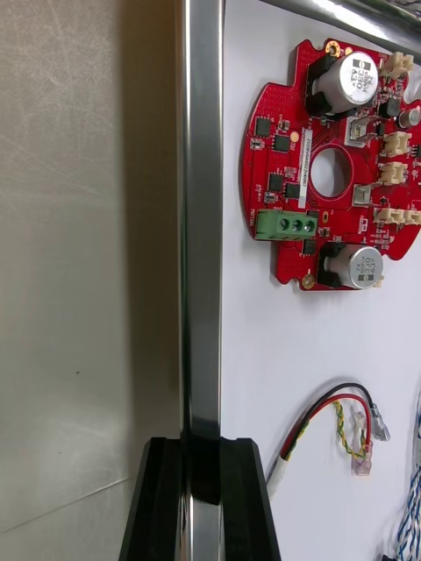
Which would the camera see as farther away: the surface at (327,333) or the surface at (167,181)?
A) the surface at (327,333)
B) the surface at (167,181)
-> A
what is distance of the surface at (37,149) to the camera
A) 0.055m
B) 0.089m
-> B
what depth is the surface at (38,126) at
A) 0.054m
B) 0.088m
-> B
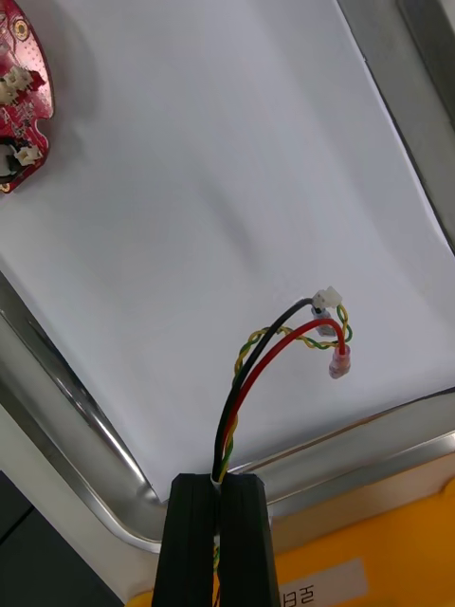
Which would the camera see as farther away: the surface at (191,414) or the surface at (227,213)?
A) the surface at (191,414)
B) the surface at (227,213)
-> A
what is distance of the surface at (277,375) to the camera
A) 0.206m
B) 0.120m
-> A
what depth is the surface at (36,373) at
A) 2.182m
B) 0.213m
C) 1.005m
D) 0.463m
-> B
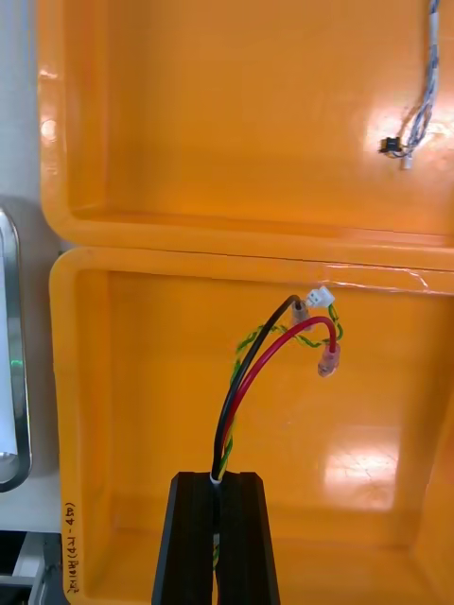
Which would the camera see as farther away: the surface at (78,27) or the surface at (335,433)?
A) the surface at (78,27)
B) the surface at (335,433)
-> B
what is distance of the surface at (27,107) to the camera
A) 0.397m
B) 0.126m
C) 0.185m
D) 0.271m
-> D
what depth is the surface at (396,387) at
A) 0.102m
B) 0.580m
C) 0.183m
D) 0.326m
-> D
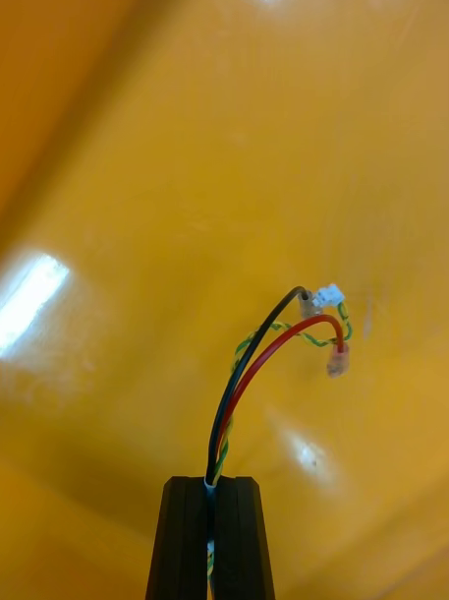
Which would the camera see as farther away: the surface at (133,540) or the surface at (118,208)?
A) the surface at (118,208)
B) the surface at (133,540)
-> B
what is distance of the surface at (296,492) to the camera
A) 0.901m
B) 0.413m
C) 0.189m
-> C
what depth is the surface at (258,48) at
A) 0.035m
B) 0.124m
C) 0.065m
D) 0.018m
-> B
